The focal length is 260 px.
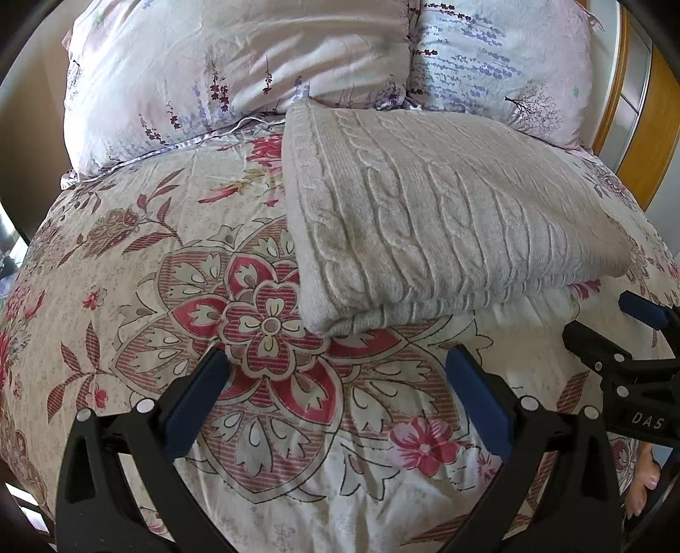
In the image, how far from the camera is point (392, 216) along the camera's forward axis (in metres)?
0.106

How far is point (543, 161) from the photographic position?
15.8 centimetres

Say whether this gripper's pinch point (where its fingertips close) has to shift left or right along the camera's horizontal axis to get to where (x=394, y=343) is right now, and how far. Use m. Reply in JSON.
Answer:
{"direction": "right", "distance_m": 0.026}

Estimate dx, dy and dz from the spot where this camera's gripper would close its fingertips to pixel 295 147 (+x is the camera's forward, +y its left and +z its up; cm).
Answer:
(0.6, 2.4, 11.2)

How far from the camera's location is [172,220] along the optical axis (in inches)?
6.94

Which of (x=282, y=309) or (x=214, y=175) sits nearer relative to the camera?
(x=282, y=309)

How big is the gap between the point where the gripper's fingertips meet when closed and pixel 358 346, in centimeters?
1.9

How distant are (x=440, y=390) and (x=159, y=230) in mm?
216

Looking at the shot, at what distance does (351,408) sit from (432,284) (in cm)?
6.0

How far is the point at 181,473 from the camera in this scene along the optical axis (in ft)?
0.254

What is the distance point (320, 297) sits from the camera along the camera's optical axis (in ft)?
0.316

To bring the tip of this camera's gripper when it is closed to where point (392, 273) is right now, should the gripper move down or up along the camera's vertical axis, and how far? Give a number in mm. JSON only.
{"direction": "up", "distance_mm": 38}

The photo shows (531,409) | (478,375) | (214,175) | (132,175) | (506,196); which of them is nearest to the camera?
(531,409)

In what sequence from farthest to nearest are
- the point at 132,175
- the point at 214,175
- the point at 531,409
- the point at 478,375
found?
1. the point at 132,175
2. the point at 214,175
3. the point at 478,375
4. the point at 531,409

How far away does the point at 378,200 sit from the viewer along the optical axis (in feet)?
0.349

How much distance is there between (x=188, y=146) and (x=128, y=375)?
28.7cm

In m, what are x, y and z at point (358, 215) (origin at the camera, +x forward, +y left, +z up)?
(0.106, -0.009, 0.027)

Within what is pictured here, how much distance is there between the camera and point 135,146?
24.3 centimetres

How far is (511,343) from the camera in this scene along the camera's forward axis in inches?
4.88

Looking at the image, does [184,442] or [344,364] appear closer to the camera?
[184,442]

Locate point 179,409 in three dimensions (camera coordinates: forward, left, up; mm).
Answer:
(66, 51, -41)

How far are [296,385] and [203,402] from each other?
0.131 feet

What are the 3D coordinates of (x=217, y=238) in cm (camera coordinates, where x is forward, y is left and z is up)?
(16.2, 8.0, 2.9)

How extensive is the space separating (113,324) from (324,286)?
5.62 inches

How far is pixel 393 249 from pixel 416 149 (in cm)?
6.7

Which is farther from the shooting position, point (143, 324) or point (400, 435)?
point (143, 324)

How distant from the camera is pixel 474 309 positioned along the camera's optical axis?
0.133 m
